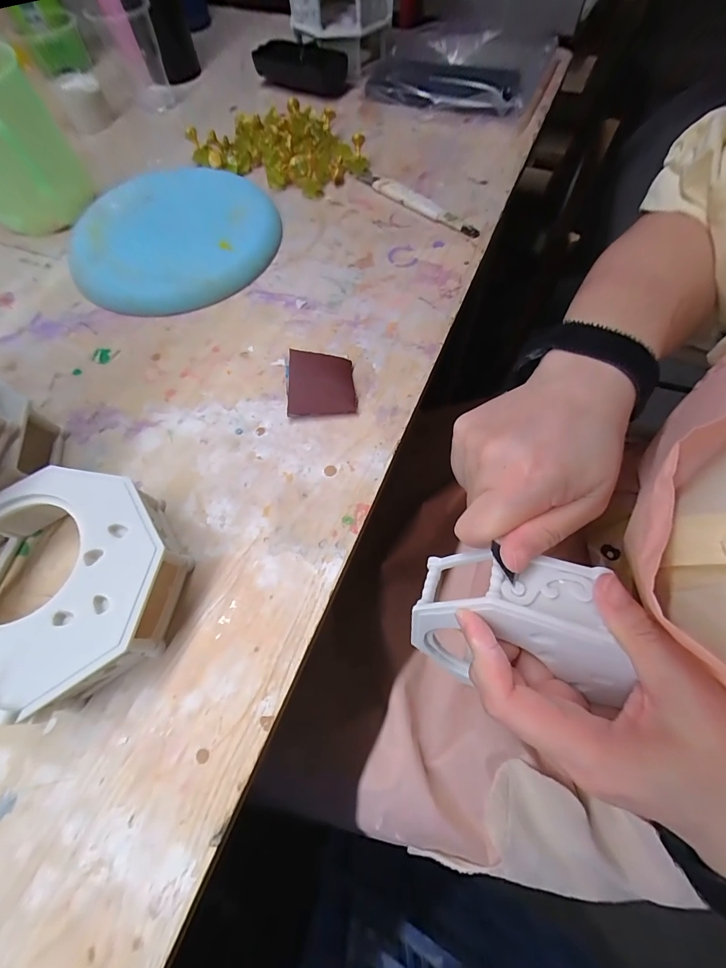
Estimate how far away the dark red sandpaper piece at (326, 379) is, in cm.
26.1
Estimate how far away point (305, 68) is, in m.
0.422
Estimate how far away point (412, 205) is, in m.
0.340
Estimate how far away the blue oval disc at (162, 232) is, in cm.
32.5
